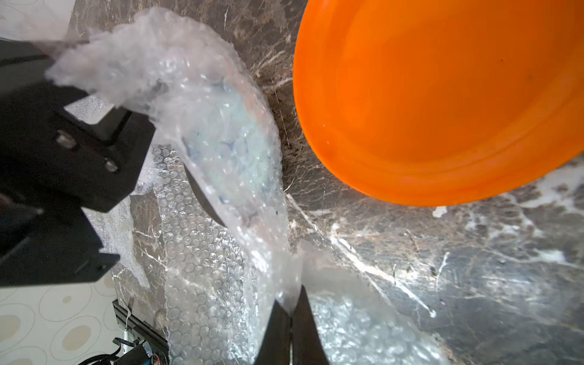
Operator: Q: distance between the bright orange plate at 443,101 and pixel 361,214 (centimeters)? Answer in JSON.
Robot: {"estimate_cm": 8.2}
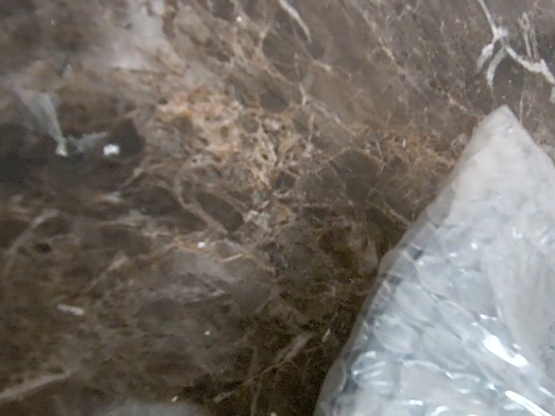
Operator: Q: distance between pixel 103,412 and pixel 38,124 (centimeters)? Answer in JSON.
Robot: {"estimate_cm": 5.7}
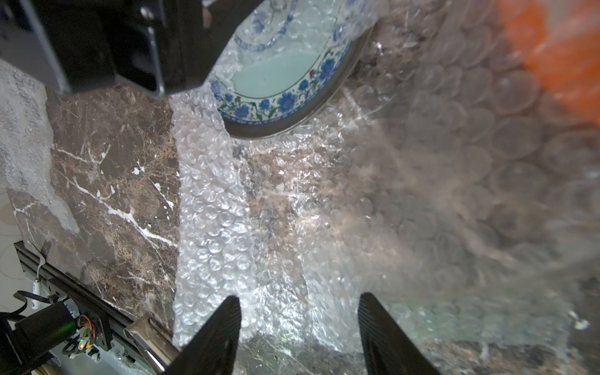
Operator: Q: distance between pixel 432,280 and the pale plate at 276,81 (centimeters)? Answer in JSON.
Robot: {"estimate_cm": 14.5}
